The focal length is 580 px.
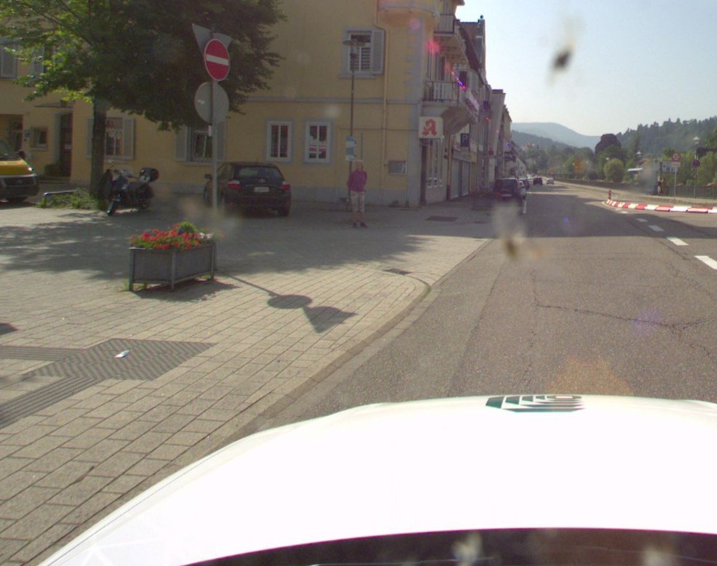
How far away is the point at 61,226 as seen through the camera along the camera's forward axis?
15717 mm

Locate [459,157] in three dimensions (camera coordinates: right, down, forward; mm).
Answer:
(5770, -6990, 33227)

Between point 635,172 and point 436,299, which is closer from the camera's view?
point 436,299

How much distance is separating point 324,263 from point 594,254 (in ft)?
15.5

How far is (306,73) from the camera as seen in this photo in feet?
76.5

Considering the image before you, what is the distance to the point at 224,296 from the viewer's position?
7.72 metres

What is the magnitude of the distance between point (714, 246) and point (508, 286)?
5517 millimetres

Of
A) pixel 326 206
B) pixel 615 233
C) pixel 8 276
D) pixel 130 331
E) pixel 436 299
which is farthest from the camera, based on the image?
pixel 326 206

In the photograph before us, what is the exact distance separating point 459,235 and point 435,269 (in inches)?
197

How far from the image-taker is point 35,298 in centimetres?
786

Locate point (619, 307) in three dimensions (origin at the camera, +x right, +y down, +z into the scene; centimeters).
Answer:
(284, 33, 611)

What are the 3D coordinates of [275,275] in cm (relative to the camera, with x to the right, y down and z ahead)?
(-107, -14, 910)

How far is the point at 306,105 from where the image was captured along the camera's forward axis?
77.1 ft

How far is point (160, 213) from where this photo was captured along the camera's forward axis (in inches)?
748

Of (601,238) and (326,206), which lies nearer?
(601,238)

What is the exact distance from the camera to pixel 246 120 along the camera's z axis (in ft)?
79.4

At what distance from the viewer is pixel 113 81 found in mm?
17204

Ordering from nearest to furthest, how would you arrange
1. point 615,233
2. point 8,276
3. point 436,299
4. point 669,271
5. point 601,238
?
1. point 436,299
2. point 669,271
3. point 8,276
4. point 601,238
5. point 615,233

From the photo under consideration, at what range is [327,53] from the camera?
22833 mm

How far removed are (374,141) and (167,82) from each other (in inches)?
295

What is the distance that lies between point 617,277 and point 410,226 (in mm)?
9220

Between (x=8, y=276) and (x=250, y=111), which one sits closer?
(x=8, y=276)

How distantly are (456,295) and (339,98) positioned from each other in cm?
1722
